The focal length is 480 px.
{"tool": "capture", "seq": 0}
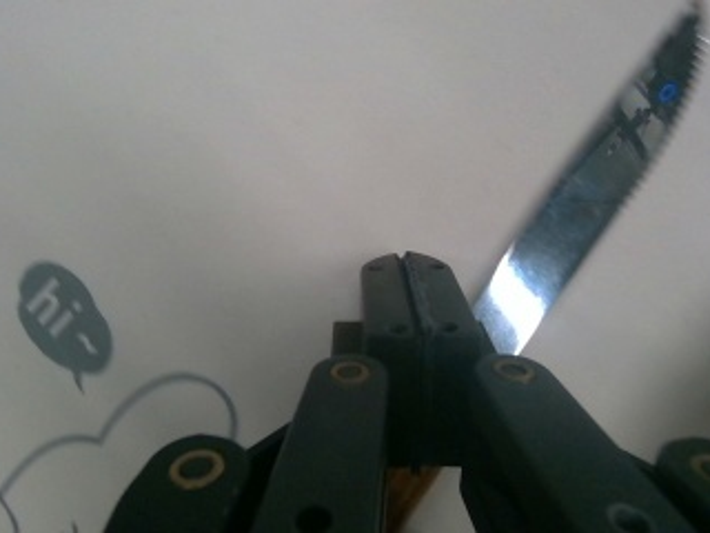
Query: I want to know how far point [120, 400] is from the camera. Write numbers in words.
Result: twelve centimetres
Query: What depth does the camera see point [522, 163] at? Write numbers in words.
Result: twelve centimetres
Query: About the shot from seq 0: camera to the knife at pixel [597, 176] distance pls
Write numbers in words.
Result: eleven centimetres
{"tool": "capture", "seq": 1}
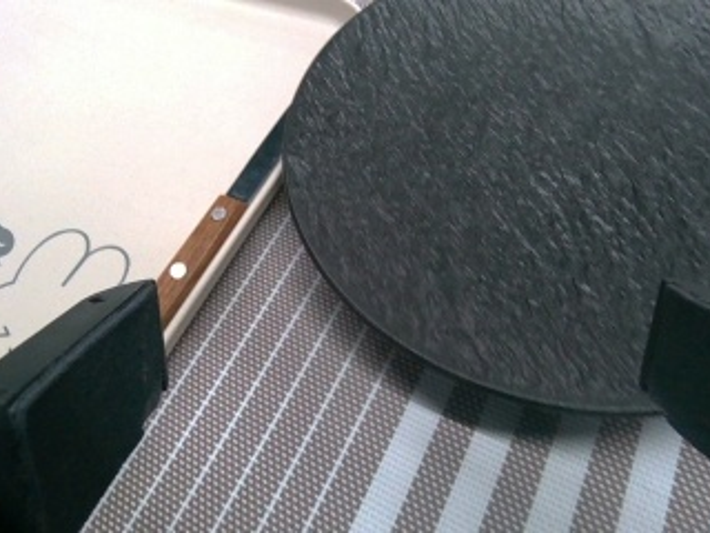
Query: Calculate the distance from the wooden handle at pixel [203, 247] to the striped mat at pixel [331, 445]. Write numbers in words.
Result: nine centimetres
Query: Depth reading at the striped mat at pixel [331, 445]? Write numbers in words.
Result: sixteen centimetres
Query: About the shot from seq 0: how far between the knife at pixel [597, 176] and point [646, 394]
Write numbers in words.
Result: five centimetres
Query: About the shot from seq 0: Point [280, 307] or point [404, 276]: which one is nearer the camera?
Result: point [404, 276]
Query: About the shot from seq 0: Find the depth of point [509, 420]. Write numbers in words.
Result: six centimetres
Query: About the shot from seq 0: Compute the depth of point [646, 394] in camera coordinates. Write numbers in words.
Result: eleven centimetres
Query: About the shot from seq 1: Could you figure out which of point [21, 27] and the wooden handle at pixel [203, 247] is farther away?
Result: point [21, 27]
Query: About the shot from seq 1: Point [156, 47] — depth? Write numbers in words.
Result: twenty-six centimetres
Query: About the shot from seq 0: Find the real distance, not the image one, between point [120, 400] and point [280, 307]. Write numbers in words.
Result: five centimetres
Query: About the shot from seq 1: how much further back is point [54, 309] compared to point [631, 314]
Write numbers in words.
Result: four centimetres
